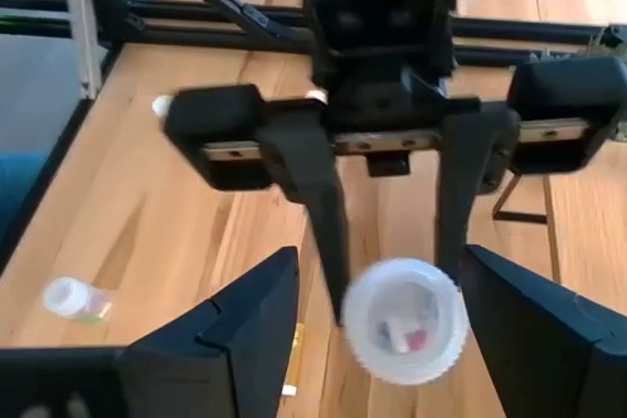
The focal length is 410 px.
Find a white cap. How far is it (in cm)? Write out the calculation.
Pixel: (67, 292)
Edge pixels: (47, 286), (84, 305)
Size in the image = √((84 - 47)² + (305 - 286)²) = 42 px
Actual size ≈ 3.6 cm
Depth = focal length × actual size / size in the image = 410 × 3.6 / 42 = 35.1 cm
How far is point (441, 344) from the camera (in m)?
0.10
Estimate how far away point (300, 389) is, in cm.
37.7
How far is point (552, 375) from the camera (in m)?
0.07
